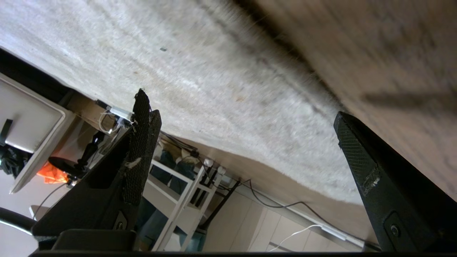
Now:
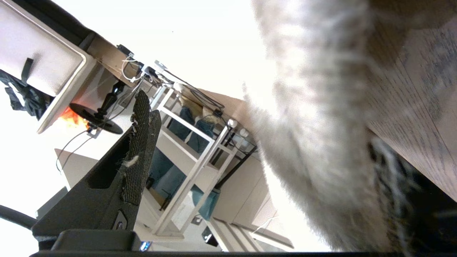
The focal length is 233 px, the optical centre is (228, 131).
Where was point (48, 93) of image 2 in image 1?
[27, 150]
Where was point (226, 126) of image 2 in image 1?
[203, 166]
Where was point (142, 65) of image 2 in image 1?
[118, 117]
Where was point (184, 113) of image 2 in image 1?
[165, 156]
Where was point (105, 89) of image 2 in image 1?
[85, 140]
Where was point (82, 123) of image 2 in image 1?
[61, 176]
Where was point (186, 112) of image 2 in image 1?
[166, 155]
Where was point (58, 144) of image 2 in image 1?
[35, 200]
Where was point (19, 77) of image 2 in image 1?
out of view
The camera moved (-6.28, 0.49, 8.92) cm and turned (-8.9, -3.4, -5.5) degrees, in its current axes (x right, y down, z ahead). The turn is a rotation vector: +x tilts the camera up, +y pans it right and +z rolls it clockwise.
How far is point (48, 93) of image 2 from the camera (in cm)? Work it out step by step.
Same point in image 1: (27, 150)
Lens distortion: small
Corrected for the turn = (27, 150) rotated by (8.9, 3.4, 5.5) degrees = (50, 96)
Disparity in y = 96 − 93 = 3 px, too small to triangulate
Estimated depth ≈ 120.8 cm
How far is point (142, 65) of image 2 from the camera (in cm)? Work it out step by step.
Same point in image 1: (118, 117)
Lens distortion: small
Corrected for the turn = (118, 117) rotated by (8.9, 3.4, 5.5) degrees = (136, 71)
Disparity in x = 136 − 142 = -6 px, too small to triangulate
Estimated depth ≈ 98.0 cm
